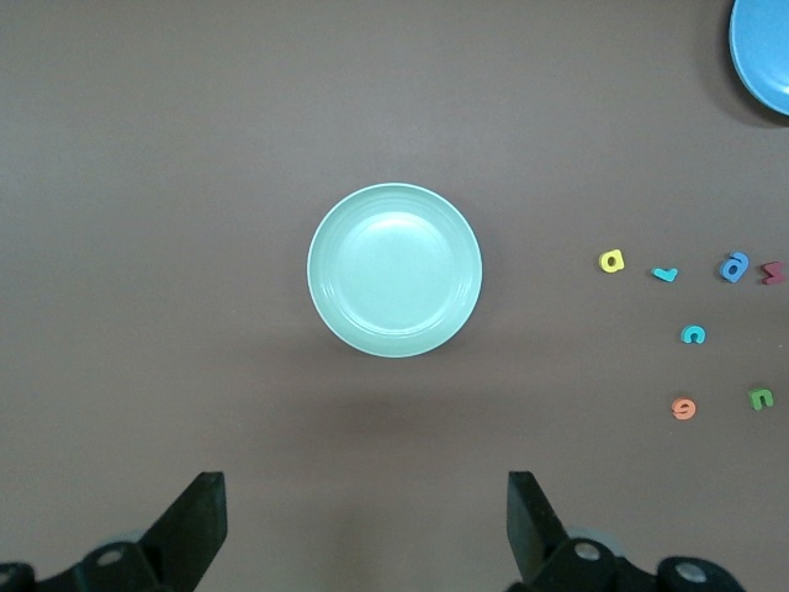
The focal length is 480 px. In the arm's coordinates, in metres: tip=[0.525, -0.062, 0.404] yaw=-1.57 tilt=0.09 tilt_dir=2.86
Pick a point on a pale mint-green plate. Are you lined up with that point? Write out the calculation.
Pale mint-green plate: pixel (392, 262)
Where the gripper would land: (398, 294)
Offset right in the image ≈ -0.007 m
Offset up in the image ≈ 0.037 m
Image right, in the arm's axes = (cos(yaw), sin(yaw)) = (cos(-1.57), sin(-1.57)) = (0.001, -1.000)
Image up, in the arm's axes = (-sin(yaw), cos(yaw)) = (1.000, 0.001)
Move = offset right × image right + offset up × image up = -0.007 × (0.001, -1.000) + 0.037 × (1.000, 0.001) = (0.037, 0.007) m
New position = tip + move = (0.525, -0.062) + (0.037, 0.007) = (0.562, -0.055) m
Distance to move = √(0.037² + 0.007²) = 0.038 m
Lined up (within 0.02 m)? 0.038 ≥ 0.02, so no
